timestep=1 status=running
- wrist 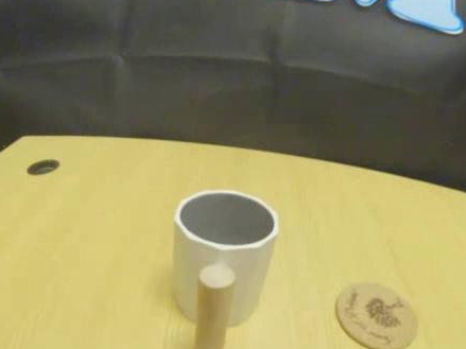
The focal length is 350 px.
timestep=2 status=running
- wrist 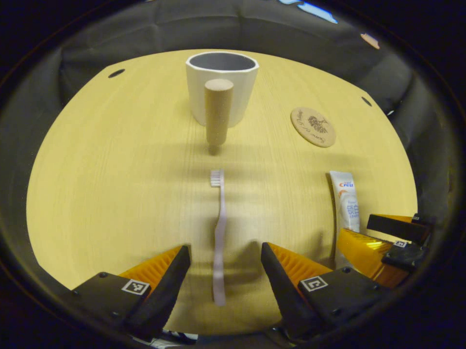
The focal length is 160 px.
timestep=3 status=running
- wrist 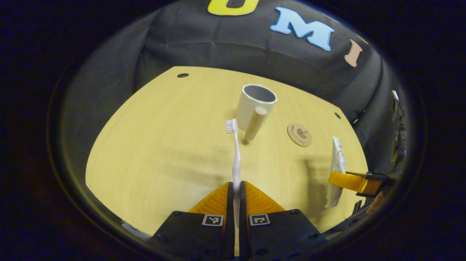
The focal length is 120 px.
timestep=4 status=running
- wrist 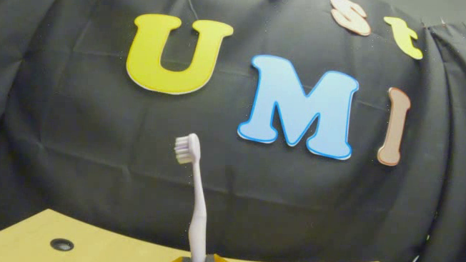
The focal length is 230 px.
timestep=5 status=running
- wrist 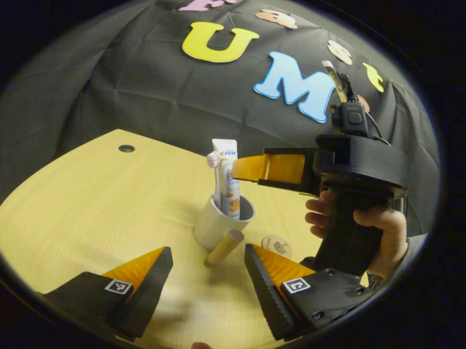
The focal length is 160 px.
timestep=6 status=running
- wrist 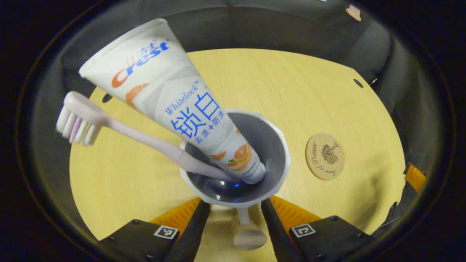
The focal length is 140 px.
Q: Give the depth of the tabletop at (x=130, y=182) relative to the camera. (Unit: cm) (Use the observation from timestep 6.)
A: Its depth is about 16.1cm.
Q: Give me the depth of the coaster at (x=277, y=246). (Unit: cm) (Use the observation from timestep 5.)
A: Roughly 32.6cm.
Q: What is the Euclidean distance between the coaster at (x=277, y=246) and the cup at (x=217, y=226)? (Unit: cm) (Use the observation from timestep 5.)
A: I get 19.5cm.
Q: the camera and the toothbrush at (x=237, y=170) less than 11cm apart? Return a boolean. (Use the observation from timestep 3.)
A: false
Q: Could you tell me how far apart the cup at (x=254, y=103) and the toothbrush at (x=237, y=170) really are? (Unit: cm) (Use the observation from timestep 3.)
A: About 15.5cm.
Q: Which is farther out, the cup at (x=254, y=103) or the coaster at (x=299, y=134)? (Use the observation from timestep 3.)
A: The coaster, it's more distant.
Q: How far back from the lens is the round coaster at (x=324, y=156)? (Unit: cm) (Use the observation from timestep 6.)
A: Close to 19.1cm.
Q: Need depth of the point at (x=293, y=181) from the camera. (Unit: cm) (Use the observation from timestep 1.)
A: Maybe 55.1cm.
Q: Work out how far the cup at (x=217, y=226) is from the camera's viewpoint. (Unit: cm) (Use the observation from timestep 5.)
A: Looks like 22.9cm.
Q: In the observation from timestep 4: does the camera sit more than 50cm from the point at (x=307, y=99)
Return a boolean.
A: true
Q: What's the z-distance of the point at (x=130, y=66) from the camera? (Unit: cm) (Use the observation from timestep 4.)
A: Around 61.3cm.
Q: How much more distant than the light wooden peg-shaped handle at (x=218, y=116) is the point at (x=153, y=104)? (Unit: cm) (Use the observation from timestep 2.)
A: My estimate is 9.2cm.
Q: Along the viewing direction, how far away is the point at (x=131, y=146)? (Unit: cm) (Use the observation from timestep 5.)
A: About 45.9cm from the camera.
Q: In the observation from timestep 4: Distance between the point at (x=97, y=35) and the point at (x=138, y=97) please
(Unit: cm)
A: I get 33.5cm.
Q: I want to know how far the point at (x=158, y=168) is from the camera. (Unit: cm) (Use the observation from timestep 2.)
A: Looks like 17.8cm.
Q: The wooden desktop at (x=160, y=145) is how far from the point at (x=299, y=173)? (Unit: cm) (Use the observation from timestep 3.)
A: Close to 33.3cm.
